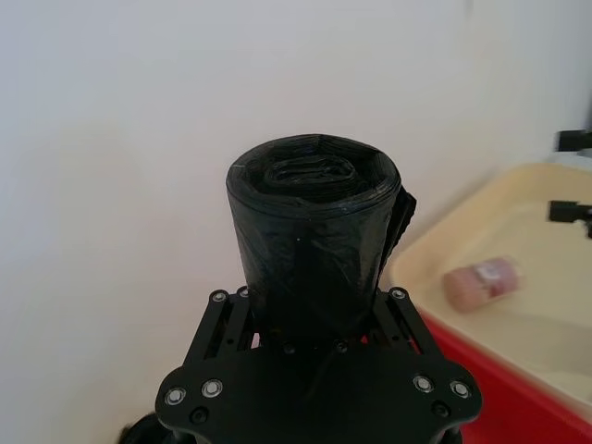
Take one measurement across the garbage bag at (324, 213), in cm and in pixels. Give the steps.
Physical size: about 7.2 cm
Opposite edges: (308, 135), (349, 330)
Size in pixels = sqrt((349 - 308)^2 + (330 - 135)^2) = 199 px
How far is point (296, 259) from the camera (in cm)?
10.6
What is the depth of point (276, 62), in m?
0.28
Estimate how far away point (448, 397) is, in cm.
10.1
